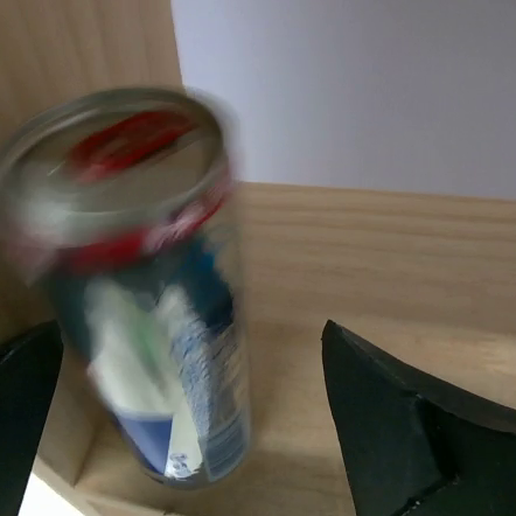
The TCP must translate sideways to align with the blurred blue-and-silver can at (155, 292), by 0.5 cm to the left.
